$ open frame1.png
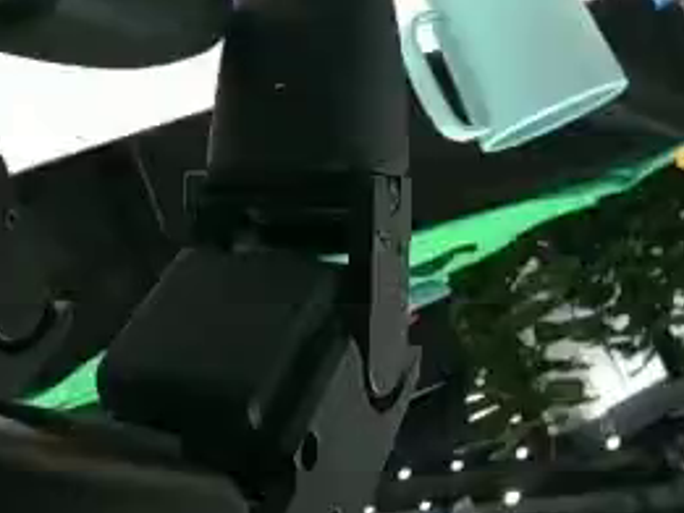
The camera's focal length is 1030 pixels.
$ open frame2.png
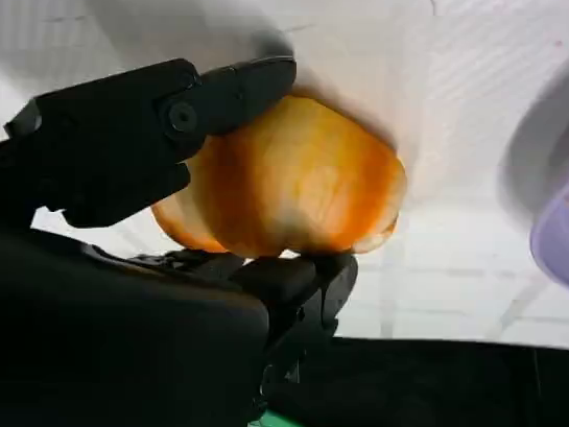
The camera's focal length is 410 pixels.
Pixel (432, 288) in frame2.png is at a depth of 28.7 cm.
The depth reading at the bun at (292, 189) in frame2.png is 11.5 cm.
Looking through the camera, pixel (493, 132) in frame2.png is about 14.6 cm away.
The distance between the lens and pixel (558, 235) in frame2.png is 16.8 cm.
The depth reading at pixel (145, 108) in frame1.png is 51.8 cm.
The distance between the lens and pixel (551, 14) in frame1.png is 49.4 cm.
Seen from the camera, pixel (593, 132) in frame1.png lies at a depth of 108.9 cm.
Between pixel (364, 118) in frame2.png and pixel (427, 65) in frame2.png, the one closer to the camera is pixel (427, 65) in frame2.png.
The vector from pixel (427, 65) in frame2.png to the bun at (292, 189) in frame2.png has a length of 5.8 cm.
